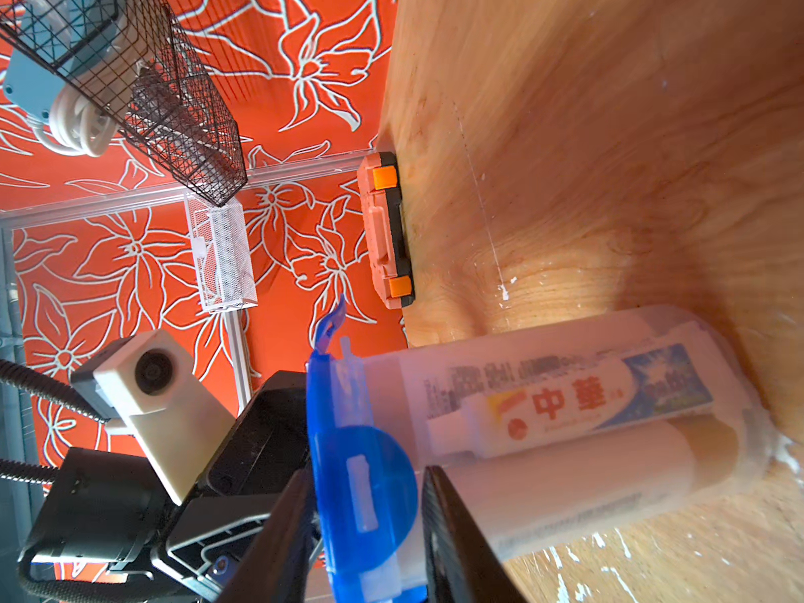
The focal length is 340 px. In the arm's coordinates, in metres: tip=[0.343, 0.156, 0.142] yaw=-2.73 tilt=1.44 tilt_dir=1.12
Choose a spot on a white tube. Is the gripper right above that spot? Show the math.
White tube: pixel (577, 481)
Going straight down, the gripper lands at: (371, 487)
Gap right in the picture ~ 0.009 m
Gap up in the picture ~ -0.006 m
Picture right, in the arm's axes = (cos(yaw), sin(yaw)) = (cos(-2.73), sin(-2.73)) = (-0.916, -0.400)
Picture up, in the arm's axes = (-sin(yaw), cos(yaw)) = (0.400, -0.916)
Move = gap right * picture right + gap up * picture up = 0.009 * (-0.916, -0.400) + (-0.006) * (0.400, -0.916) = (-0.011, 0.002) m
Target = tip + move = (0.343, 0.156) + (-0.011, 0.002) = (0.332, 0.158) m
Length of the move = sqrt((-0.011)**2 + 0.002**2) = 0.011 m
Lined up (within 0.02 m)? 0.011 < 0.02, so yes
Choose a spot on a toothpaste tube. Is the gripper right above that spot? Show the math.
Toothpaste tube: pixel (577, 403)
Going straight down, the gripper lands at: (371, 487)
Gap right in the picture ~ -0.011 m (as if seen from straight overhead; perspective puts the point's pixel right of the landing spot)
Gap up in the picture ~ -0.005 m (as if seen from straight overhead; perspective puts the point's pixel above the landing spot)
Picture right, in the arm's axes = (cos(yaw), sin(yaw)) = (cos(-2.73), sin(-2.73)) = (-0.916, -0.400)
Picture up, in the arm's axes = (-sin(yaw), cos(yaw)) = (0.400, -0.916)
Move = gap right * picture right + gap up * picture up = -0.011 * (-0.916, -0.400) + (-0.005) * (0.400, -0.916) = (0.008, 0.009) m
Target = tip + move = (0.343, 0.156) + (0.008, 0.009) = (0.351, 0.165) m
Length of the move = sqrt(0.008**2 + 0.009**2) = 0.012 m
Lined up (within 0.02 m)? 0.012 < 0.02, so yes
